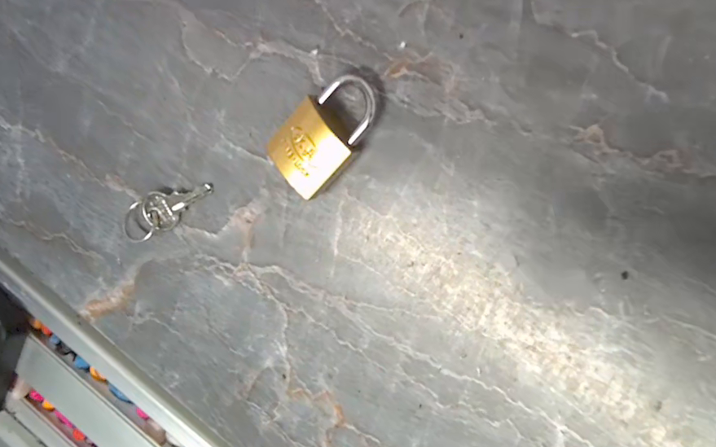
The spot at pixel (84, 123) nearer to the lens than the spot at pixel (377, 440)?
no
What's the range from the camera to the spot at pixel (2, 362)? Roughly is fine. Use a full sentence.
By my estimate, the spot at pixel (2, 362) is 297 millimetres from the camera.
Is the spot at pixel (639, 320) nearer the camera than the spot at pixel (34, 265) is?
yes
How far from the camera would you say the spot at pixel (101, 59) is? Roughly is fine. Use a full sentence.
In camera coordinates, the spot at pixel (101, 59) has a depth of 251 millimetres.
